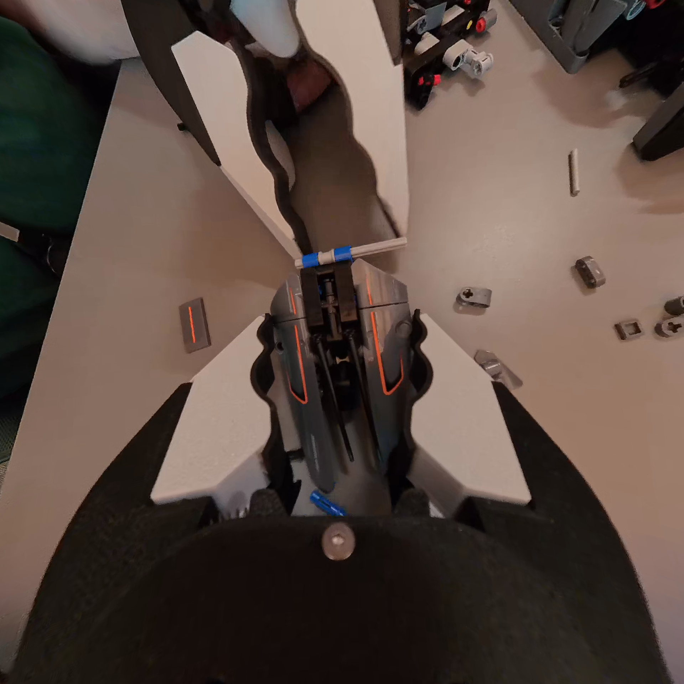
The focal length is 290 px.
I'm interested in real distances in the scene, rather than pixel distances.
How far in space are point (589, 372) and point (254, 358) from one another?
0.147 metres

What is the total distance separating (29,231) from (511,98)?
320 mm

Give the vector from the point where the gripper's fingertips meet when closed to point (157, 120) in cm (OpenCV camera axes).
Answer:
(-14.3, -15.6, 7.0)

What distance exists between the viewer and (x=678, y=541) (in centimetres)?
11.4

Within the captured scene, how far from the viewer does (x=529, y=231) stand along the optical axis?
0.148 m

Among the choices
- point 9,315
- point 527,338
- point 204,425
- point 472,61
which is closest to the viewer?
point 204,425

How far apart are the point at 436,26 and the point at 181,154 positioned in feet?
0.608

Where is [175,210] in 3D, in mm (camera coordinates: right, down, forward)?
(-118, -93, 203)

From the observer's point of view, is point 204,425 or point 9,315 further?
point 9,315

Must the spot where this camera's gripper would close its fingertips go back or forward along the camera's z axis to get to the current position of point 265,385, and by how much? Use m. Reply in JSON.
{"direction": "back", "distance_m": 0.048}

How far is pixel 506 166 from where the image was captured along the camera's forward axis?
157 mm

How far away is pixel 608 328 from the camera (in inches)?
5.22

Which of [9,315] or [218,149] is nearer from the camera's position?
[218,149]

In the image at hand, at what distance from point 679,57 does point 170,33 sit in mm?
220

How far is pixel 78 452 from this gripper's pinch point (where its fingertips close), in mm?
191

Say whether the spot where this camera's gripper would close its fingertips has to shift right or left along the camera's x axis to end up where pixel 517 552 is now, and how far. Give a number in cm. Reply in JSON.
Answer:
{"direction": "right", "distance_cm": 3.1}

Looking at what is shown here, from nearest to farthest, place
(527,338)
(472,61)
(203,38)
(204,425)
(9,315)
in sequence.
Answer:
(204,425)
(203,38)
(527,338)
(472,61)
(9,315)

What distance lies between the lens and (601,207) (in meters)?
0.143

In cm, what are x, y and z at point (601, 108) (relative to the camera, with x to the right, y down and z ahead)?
(13.7, -12.3, 15.1)

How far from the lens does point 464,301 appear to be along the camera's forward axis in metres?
0.145

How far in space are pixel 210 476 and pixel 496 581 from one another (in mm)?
57

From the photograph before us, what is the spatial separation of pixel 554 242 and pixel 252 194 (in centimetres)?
15.0

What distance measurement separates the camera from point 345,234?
0.171 metres

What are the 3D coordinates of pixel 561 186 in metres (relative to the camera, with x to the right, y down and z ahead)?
(0.114, -0.080, 0.149)

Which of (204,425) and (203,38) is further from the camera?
(203,38)

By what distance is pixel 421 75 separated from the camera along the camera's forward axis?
165mm

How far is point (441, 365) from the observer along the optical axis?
3.82 inches
